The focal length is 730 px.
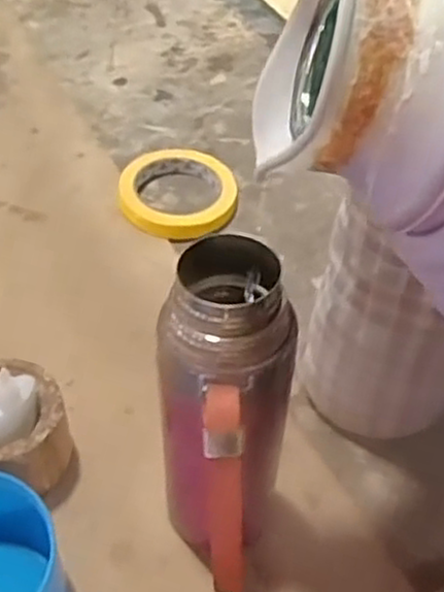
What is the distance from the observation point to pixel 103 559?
44.2cm

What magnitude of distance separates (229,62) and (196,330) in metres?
0.56

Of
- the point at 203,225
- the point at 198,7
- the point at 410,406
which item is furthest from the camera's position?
the point at 198,7

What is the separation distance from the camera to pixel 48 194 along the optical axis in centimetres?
67.6

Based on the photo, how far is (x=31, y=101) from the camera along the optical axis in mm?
759

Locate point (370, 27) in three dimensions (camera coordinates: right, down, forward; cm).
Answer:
(4.1, -7.5, 22.9)

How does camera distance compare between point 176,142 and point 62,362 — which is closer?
point 62,362

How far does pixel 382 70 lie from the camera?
23.2cm

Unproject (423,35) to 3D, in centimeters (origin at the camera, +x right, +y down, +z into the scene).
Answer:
(5.7, -7.3, 23.1)

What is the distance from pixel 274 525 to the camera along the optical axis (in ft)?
1.54

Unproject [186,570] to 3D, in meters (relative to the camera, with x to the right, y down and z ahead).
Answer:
(-0.021, 0.171, 0.441)

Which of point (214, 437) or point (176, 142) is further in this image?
point (176, 142)

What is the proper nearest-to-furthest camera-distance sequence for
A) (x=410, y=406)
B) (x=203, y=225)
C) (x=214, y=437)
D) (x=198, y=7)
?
(x=214, y=437) → (x=410, y=406) → (x=203, y=225) → (x=198, y=7)

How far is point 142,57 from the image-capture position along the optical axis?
32.51 inches

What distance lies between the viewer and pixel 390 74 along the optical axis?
232 mm

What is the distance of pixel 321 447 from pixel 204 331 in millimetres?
226

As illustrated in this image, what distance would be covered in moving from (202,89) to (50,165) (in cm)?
19.0

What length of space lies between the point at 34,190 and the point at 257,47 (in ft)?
1.00

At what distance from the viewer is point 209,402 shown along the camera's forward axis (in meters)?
0.33

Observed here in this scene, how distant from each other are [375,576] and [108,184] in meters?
0.41

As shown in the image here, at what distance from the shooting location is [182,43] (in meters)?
0.85

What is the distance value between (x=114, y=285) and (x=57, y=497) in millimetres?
190

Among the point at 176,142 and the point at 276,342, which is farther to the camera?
the point at 176,142
